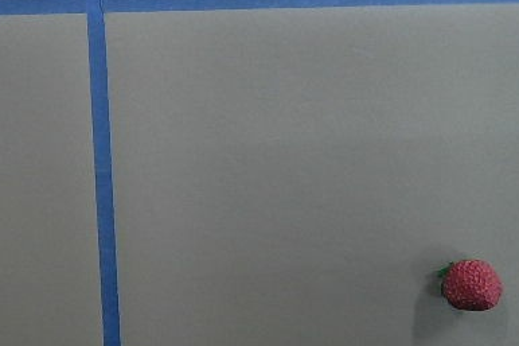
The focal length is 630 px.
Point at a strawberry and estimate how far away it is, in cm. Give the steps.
Pixel: (472, 287)
Opposite edges: (470, 260), (470, 310)
Size in pixels = 310 - 260 = 50 px
Actual size: about 2.9 cm
Distance from the camera = focal length * actual size / size in pixels = 630 * 2.9 / 50 = 36.5 cm
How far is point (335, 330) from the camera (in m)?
0.374
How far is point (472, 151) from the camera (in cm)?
37.2
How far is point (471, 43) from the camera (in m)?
0.367
